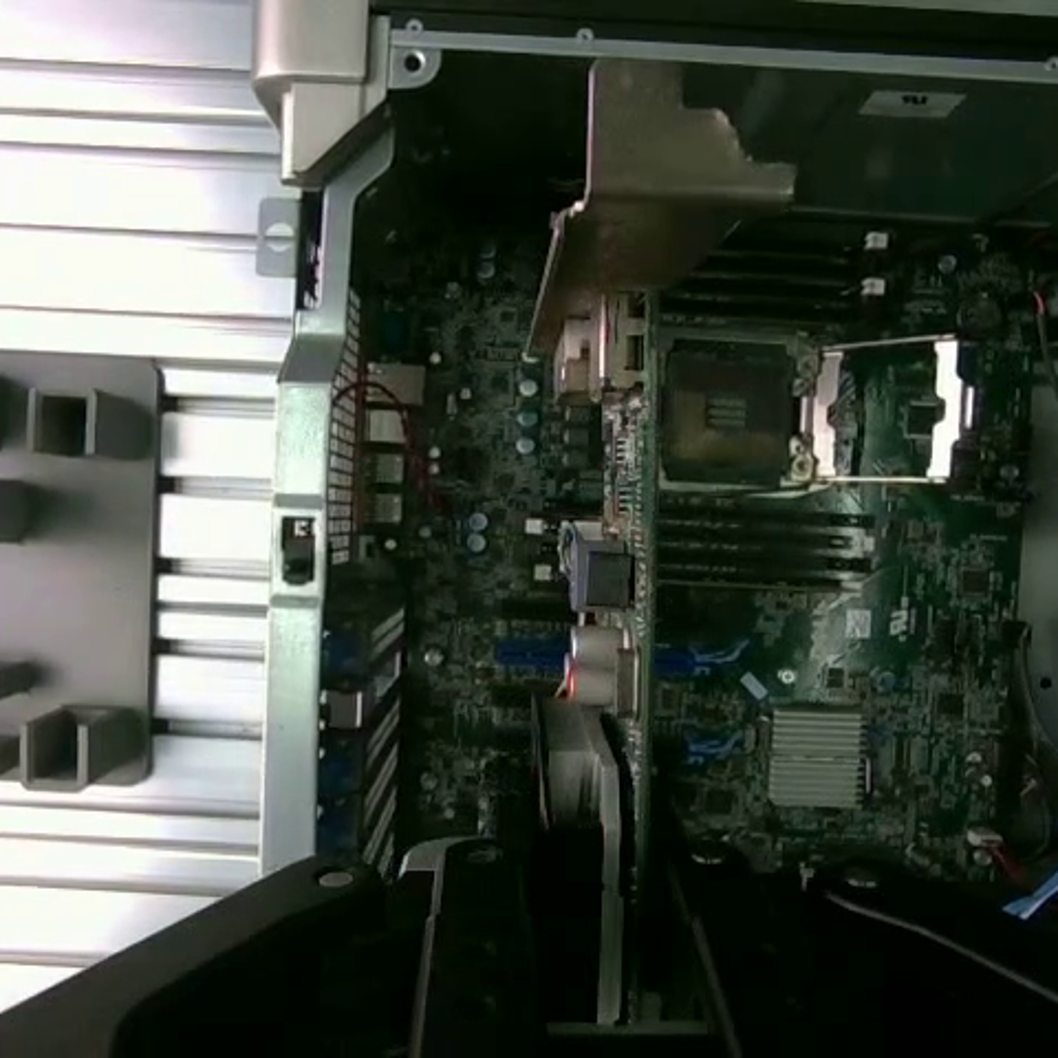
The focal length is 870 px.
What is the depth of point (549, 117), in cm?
30.4
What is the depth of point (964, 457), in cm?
36.2
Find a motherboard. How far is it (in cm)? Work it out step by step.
Pixel: (823, 616)
Edges: (377, 533), (1020, 562)
Size in pixels = sqrt((1020 - 377)^2 + (562 - 533)^2) = 644 px
Real size: about 30.0 cm
Depth = focal length * real size / size in pixels = 870 * 30.0 / 644 = 40.5 cm
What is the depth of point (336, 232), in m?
0.27
